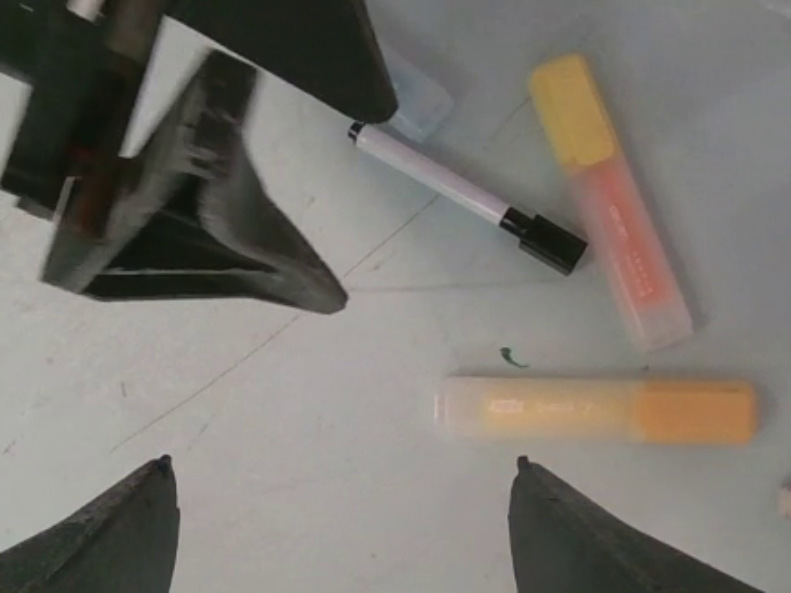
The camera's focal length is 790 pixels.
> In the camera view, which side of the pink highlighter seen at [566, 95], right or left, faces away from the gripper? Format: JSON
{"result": "right"}
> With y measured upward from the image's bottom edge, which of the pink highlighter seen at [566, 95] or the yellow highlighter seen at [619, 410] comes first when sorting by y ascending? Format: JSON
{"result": "the yellow highlighter"}
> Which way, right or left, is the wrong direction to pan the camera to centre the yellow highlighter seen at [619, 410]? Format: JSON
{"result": "left"}
